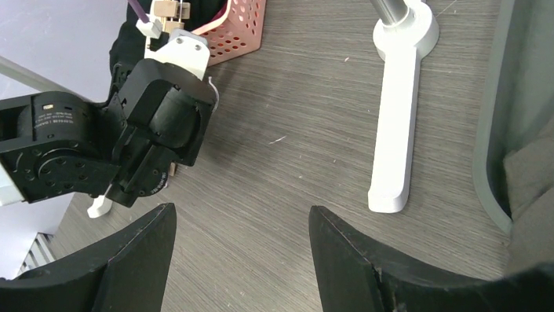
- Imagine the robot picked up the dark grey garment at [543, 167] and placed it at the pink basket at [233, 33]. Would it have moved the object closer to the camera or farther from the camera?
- farther
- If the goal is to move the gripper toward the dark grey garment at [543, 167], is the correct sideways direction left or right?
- right
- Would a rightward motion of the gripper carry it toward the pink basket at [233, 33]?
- nope
